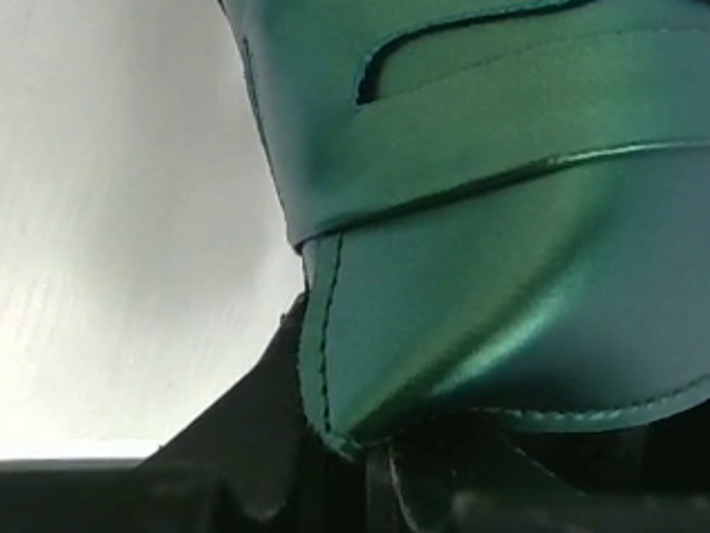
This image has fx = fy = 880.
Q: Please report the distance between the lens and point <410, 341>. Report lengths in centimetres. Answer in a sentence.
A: The depth is 8.8 cm.
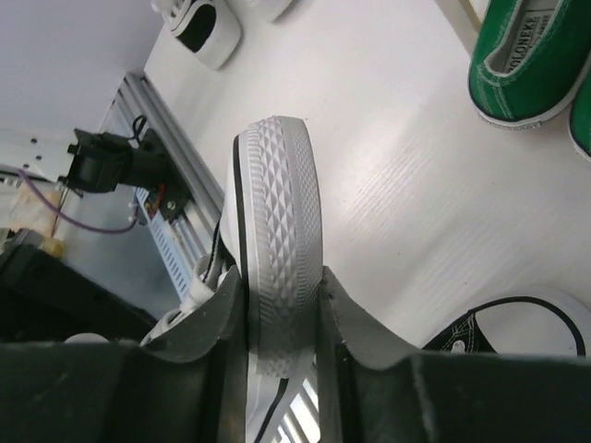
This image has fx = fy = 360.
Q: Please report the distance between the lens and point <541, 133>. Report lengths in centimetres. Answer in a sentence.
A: The depth is 26.4 cm.
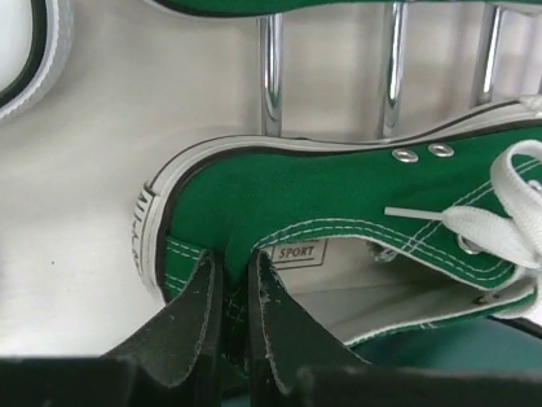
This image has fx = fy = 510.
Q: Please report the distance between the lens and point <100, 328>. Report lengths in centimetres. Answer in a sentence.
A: The depth is 21.8 cm.
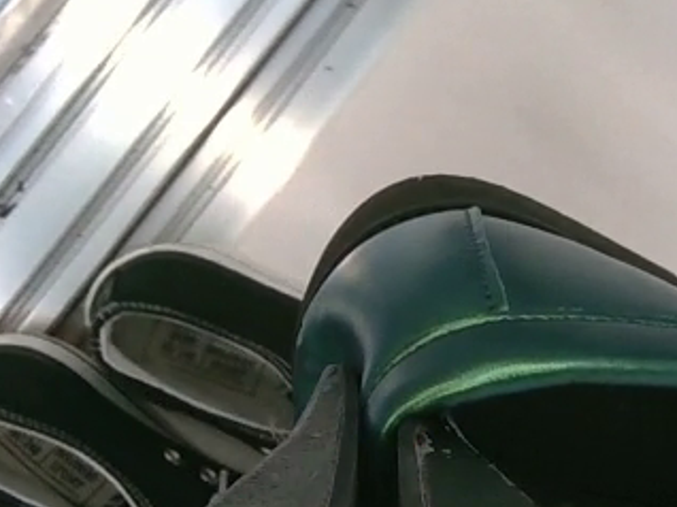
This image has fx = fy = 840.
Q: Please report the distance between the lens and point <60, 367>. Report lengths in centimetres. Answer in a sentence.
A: The depth is 31.5 cm.
